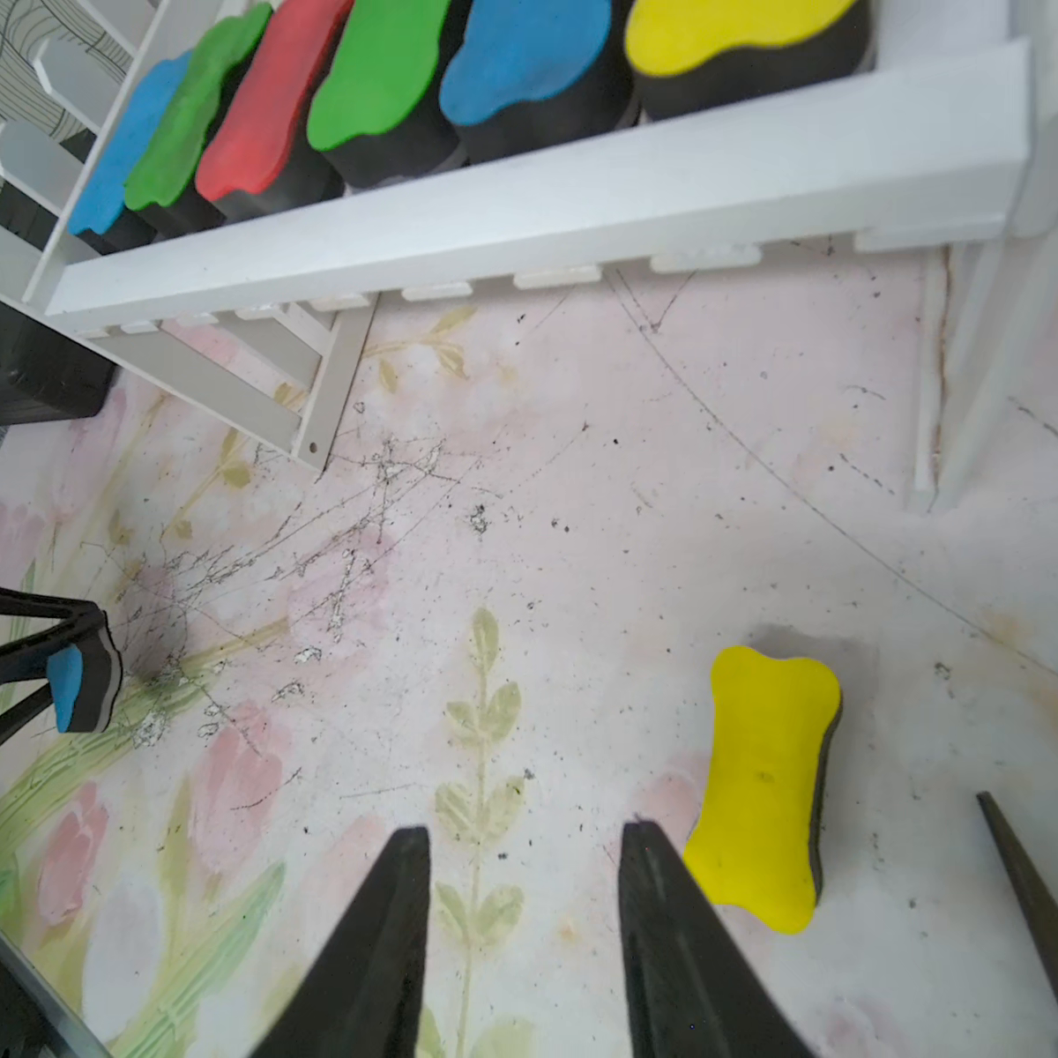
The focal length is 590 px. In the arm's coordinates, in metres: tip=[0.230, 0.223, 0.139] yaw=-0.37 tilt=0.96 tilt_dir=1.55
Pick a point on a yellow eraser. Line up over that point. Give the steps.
Yellow eraser: at (768, 778)
Spot straight below the gripper: (684, 827)
Gap right in the picture ≈ 0.030 m
Gap up in the picture ≈ 0.013 m
Picture right, in the arm's axes = (cos(yaw), sin(yaw)) = (cos(-0.37), sin(-0.37)) = (0.932, -0.362)
Picture up, in the arm's axes = (-sin(yaw), cos(yaw)) = (0.362, 0.932)
Move = gap right × picture right + gap up × picture up = 0.030 × (0.932, -0.362) + 0.013 × (0.362, 0.932) = (0.033, 0.001) m
Target = tip + move = (0.230, 0.223) + (0.033, 0.001) = (0.263, 0.224) m
Length of the move = √(0.033² + 0.001²) = 0.033 m
Lined up before the move (within 0.02 m)? 0.033 ≥ 0.02, so no
